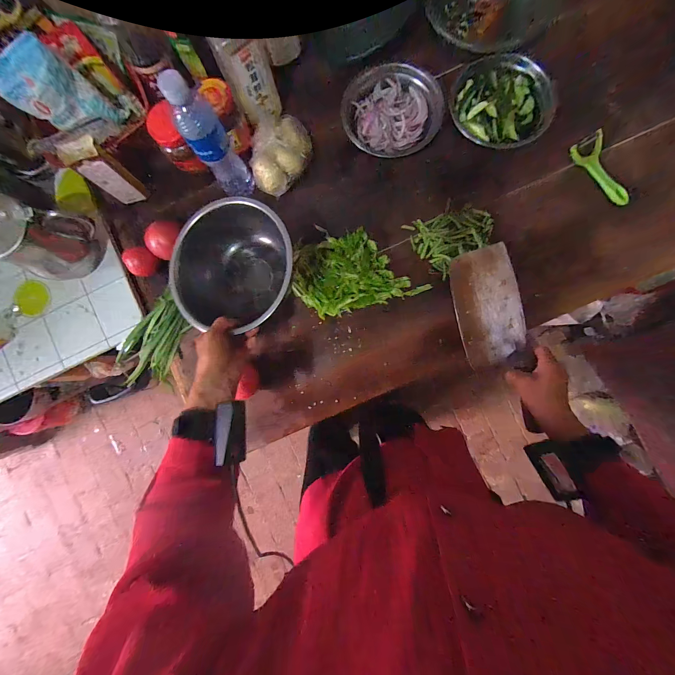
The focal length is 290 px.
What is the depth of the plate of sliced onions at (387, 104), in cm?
55.5
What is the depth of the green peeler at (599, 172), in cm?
54.2
